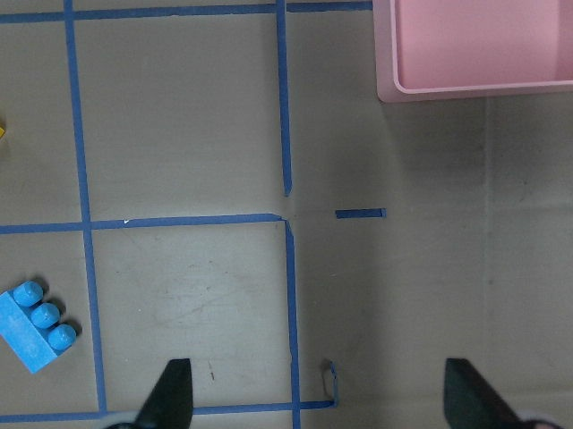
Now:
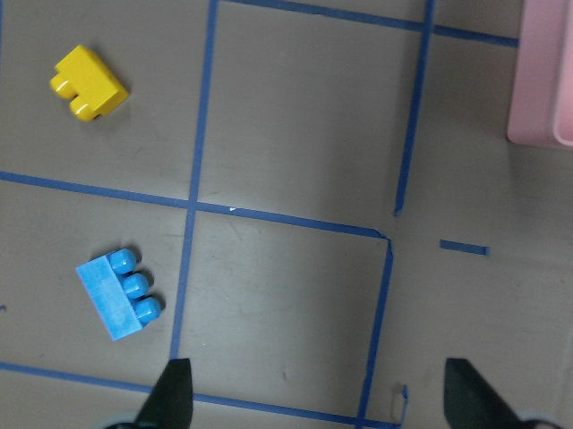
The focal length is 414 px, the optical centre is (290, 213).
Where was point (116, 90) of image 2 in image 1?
out of view
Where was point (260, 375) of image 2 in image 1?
hidden
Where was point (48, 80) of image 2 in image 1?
out of view
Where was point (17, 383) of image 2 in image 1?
out of view
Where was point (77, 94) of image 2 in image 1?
out of view
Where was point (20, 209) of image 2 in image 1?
out of view
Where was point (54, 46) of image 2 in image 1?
out of view
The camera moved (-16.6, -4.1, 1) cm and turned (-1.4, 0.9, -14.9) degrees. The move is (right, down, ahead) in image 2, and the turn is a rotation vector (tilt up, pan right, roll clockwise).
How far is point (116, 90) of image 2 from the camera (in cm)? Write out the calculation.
Same point in image 1: out of view, so can't triangulate
Depth by eye ≈ 43.5 cm
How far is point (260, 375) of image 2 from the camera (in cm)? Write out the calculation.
Same point in image 1: hidden, so can't triangulate
Depth by eye ≈ 50.5 cm
